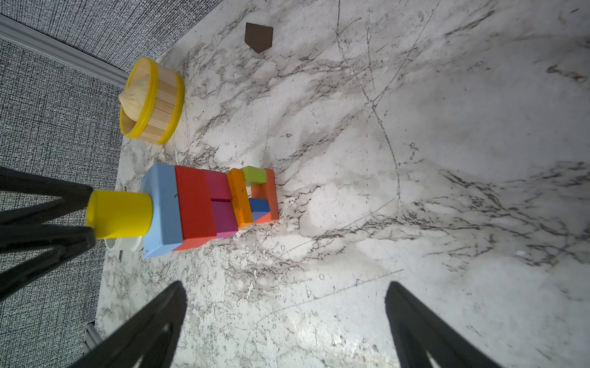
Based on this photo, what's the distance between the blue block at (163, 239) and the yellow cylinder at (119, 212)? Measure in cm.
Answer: 3.2
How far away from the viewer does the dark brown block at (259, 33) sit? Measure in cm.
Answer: 29.4
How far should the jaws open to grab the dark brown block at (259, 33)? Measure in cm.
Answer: 3.8
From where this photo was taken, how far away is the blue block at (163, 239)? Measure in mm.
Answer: 137
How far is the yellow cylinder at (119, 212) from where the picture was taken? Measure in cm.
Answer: 13.4
